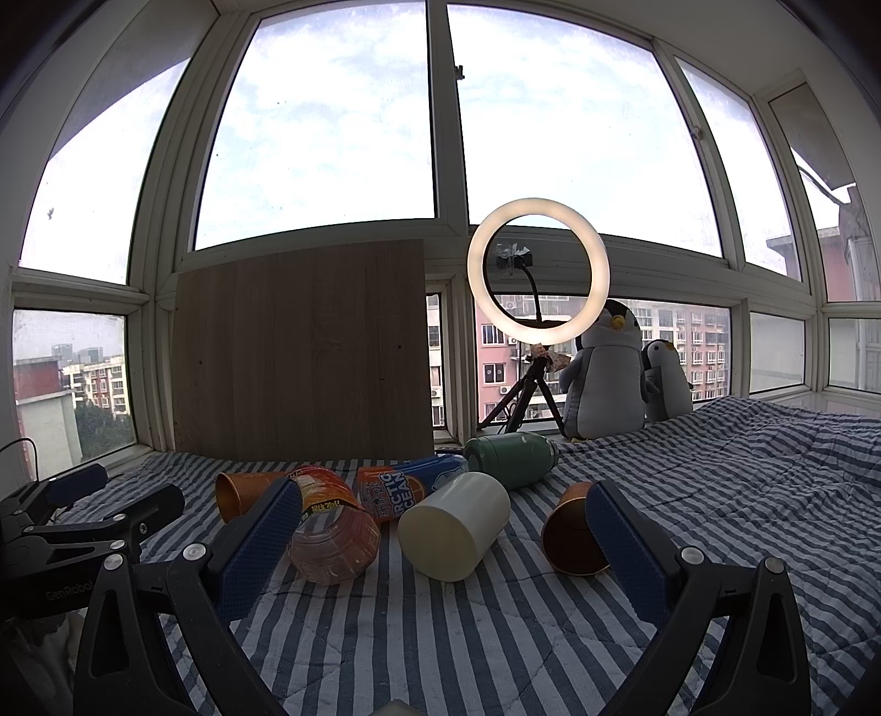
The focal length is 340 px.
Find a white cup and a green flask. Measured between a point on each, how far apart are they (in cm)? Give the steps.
White cup: at (447, 530), depth ≈ 24.0 cm
Green flask: at (515, 458), depth ≈ 41.0 cm
Gap across the image ≈ 8.9 cm
Depth gap = 41.0 - 24.0 = 17.0 cm
Total distance = √(gap across the image² + depth gap²) = √(8.9² + 17.0²) = 19.2 cm
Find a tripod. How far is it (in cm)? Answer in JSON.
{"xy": [533, 379], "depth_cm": 59.9}
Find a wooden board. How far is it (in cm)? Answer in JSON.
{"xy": [301, 354], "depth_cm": 57.0}
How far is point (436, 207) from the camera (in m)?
0.63
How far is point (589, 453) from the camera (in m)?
0.52
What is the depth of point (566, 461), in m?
0.50
